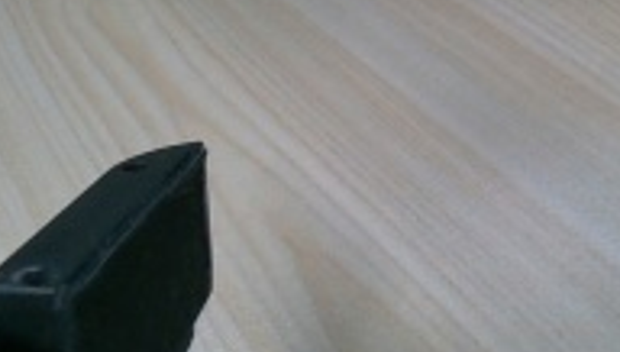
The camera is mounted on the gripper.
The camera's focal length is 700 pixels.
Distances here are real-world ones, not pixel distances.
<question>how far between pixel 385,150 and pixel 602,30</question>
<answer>About 0.055 metres.</answer>
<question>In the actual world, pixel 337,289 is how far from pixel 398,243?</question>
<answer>Around 0.014 metres.</answer>
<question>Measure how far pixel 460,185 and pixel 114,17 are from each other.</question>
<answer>That's roughly 0.110 metres.</answer>
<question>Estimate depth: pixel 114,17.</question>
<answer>It's about 0.195 metres away.</answer>
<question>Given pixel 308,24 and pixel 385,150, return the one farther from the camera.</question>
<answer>Pixel 308,24 is the more distant one.</answer>
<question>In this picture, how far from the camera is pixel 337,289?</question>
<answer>The camera is 0.132 metres from pixel 337,289.</answer>
